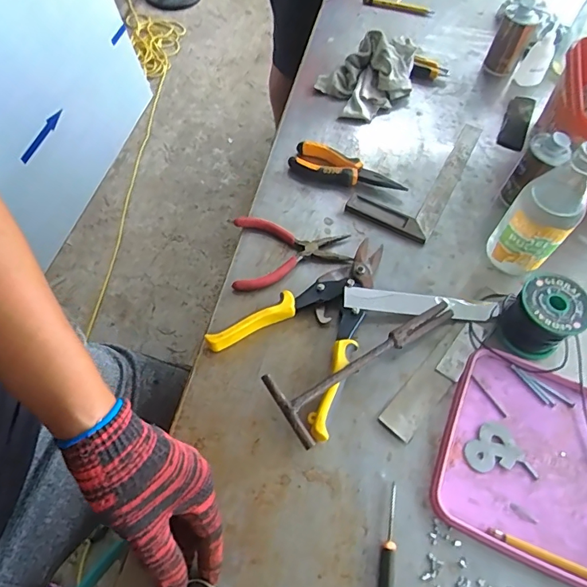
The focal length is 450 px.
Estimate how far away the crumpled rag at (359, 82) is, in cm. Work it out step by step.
Edge pixels: (339, 116), (416, 45)
True size across the view ≈ 16.1 cm
Size in pixels = sqrt((416 - 339)^2 + (116 - 45)^2) = 105 px
Distance = focal length * true size / size in pixels = 450 * 16.1 / 105 = 69.0 cm
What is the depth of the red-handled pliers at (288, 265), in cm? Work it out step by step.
Edge pixels: (231, 287), (349, 235)
True size across the view ≈ 15.6 cm
Size in pixels = sqrt((349 - 231)^2 + (287 - 235)^2) = 129 px
Distance = focal length * true size / size in pixels = 450 * 15.6 / 129 = 54.4 cm
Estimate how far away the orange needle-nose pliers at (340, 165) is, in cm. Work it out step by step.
Edge pixels: (296, 149), (408, 190)
True size across the view ≈ 16.1 cm
Size in pixels = sqrt((408 - 296)^2 + (190 - 149)^2) = 119 px
Distance = focal length * true size / size in pixels = 450 * 16.1 / 119 = 60.9 cm
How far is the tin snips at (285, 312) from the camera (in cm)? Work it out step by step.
Edge pixels: (366, 239), (317, 441)
True size across the view ≈ 22.8 cm
Size in pixels = sqrt((366 - 317)^2 + (441 - 239)^2) = 208 px
Distance = focal length * true size / size in pixels = 450 * 22.8 / 208 = 49.3 cm
